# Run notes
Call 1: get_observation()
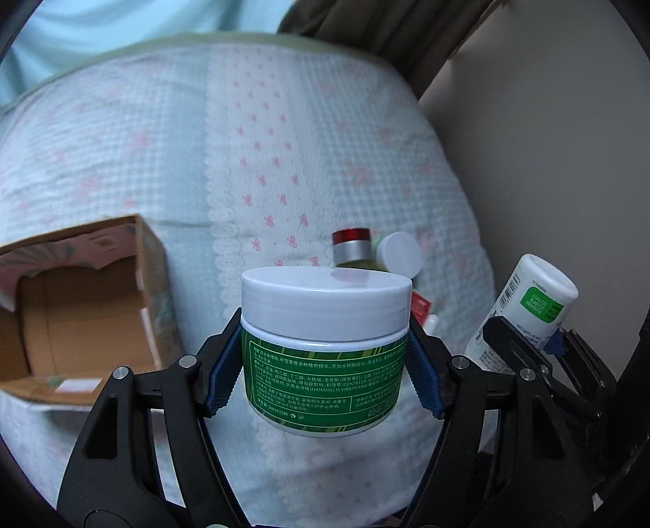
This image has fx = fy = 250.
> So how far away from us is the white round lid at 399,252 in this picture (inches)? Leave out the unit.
14.3
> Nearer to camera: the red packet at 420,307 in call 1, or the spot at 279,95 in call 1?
red packet at 420,307 in call 1
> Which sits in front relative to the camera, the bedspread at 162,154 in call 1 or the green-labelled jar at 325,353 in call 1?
green-labelled jar
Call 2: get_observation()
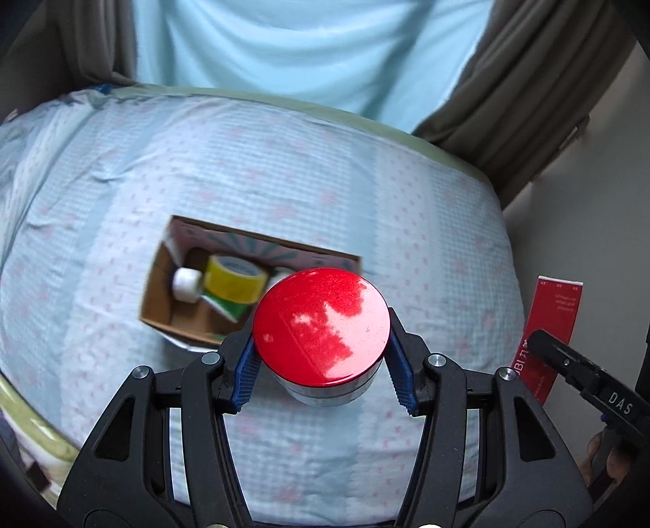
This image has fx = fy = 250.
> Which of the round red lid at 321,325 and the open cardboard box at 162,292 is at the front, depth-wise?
round red lid
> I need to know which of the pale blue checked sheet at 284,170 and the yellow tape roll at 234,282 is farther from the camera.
pale blue checked sheet
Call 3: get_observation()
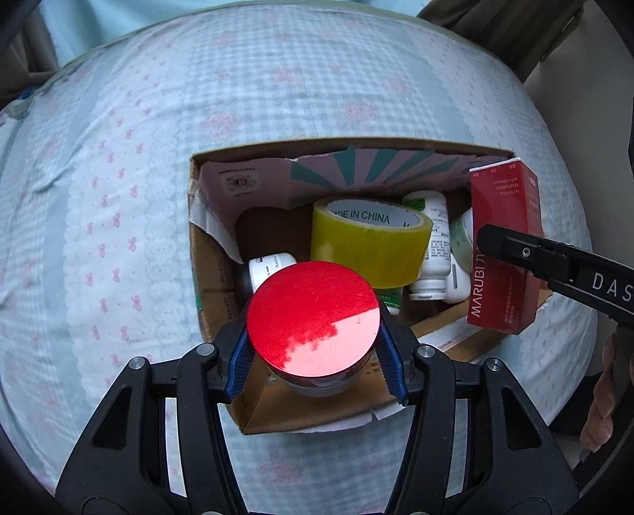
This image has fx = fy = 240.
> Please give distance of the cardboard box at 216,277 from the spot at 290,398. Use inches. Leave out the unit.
3.8
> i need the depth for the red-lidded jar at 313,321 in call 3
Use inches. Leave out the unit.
3.7
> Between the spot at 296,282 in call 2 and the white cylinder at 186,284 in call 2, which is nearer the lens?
spot at 296,282 in call 2
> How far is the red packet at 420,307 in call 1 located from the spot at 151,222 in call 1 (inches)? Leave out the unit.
16.1
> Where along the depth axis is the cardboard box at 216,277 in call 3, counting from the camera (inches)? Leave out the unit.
5.9
